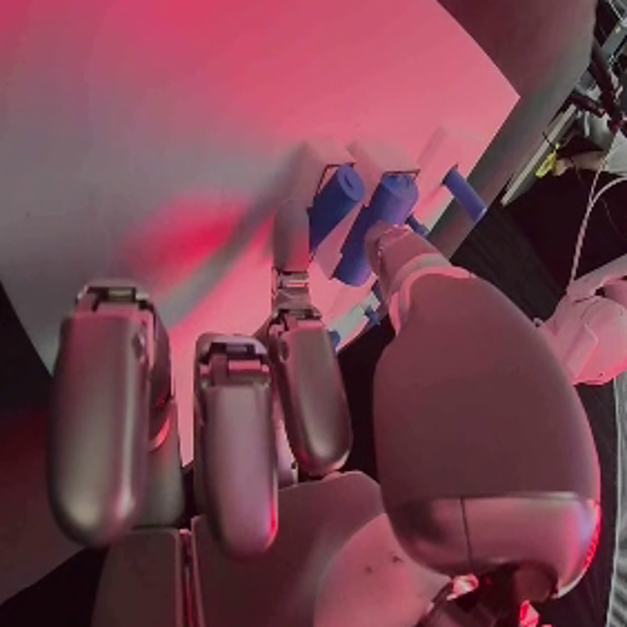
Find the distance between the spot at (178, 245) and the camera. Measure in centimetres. 10.6 centimetres
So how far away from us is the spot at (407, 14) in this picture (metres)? 0.093 metres
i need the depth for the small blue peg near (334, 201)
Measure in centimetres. 11.7 centimetres
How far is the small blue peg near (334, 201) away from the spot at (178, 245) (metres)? 0.062 metres
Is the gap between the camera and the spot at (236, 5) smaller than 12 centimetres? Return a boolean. true
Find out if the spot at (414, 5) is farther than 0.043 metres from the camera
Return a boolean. true
